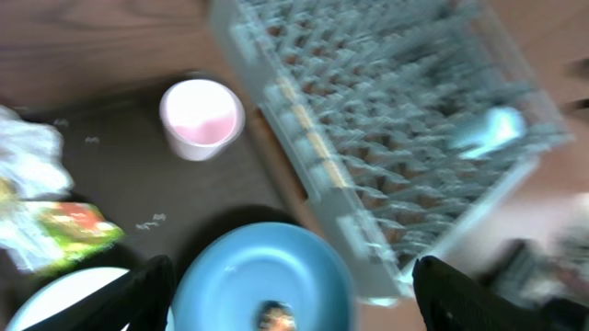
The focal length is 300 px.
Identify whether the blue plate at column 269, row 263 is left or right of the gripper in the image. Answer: From the hand's current position, the blue plate at column 269, row 263 is to the left.
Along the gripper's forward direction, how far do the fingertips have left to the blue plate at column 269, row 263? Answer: Ignoring sideways offset, the blue plate at column 269, row 263 is ahead of the fingertips along the gripper's axis by 8.2 inches.
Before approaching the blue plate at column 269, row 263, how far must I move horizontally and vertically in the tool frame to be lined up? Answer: In the gripper's own frame, pointing the fingers straight at the blue plate at column 269, row 263 calls for a shift of 1.3 inches left and 7.9 inches down.
